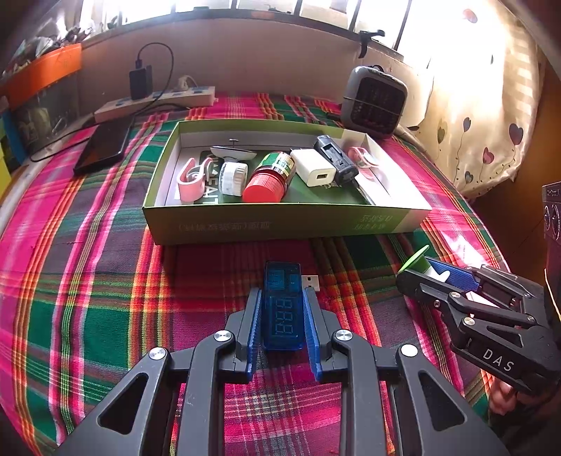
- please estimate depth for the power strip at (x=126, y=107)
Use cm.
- 27.4 centimetres
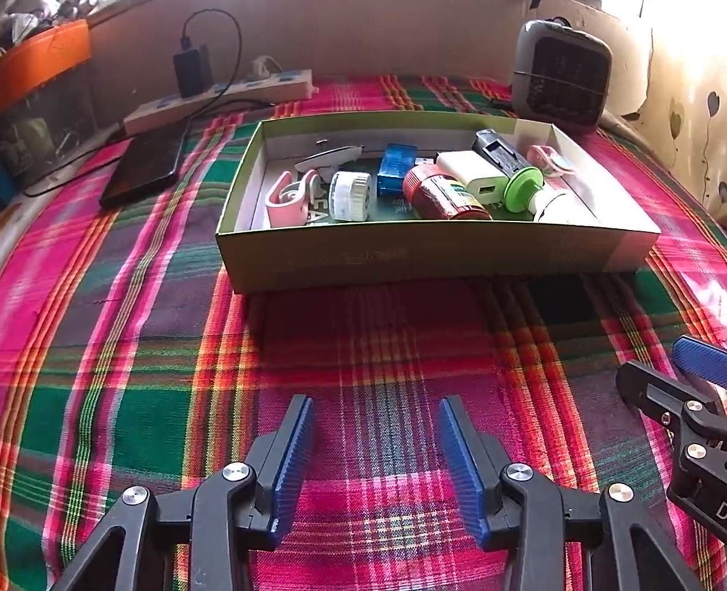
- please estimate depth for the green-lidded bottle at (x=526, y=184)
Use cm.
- 18.9 centimetres
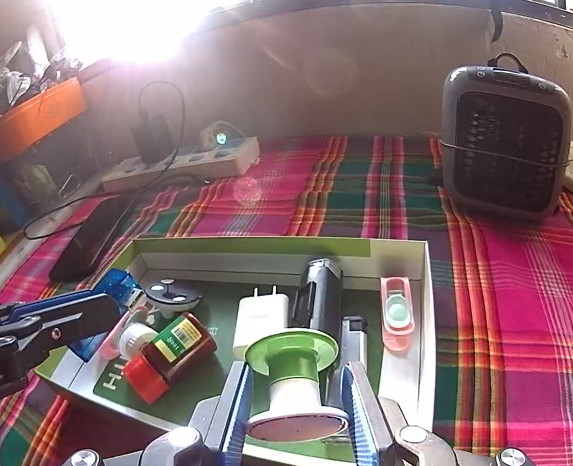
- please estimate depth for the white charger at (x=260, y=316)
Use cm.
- 19.9 centimetres
